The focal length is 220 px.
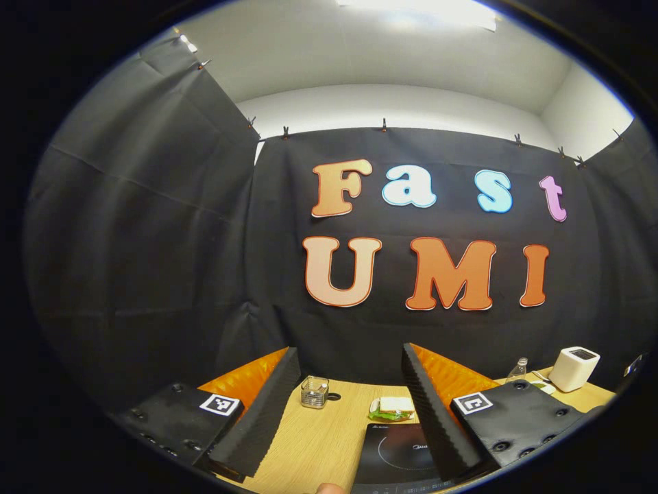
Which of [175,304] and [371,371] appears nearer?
[175,304]

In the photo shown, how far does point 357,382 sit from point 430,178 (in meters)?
1.020

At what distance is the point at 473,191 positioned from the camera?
730 mm

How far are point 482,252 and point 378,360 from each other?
0.632m

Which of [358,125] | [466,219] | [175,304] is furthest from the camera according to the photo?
[358,125]

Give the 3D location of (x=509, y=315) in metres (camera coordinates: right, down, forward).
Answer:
(0.727, 0.316, 0.623)

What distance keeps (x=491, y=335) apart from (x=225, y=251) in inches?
44.54

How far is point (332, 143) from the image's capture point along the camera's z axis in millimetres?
963

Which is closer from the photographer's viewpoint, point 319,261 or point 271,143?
point 319,261

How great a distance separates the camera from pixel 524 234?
638 millimetres

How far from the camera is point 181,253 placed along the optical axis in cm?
56.5

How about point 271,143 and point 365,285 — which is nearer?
point 365,285

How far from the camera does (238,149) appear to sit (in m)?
0.879

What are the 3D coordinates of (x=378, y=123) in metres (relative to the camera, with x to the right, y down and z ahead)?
(0.260, -0.786, 1.028)

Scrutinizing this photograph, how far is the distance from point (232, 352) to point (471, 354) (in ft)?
3.122

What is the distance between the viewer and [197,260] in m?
0.632

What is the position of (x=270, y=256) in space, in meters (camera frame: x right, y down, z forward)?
(-0.260, 0.049, 0.945)

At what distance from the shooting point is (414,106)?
145.6cm

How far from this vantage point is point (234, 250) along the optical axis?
2.758 ft

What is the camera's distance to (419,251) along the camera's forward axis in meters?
0.751

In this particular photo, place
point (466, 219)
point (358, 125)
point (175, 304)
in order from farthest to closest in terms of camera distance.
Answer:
point (358, 125) > point (466, 219) > point (175, 304)

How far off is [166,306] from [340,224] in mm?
709

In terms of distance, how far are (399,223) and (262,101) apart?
2533 mm
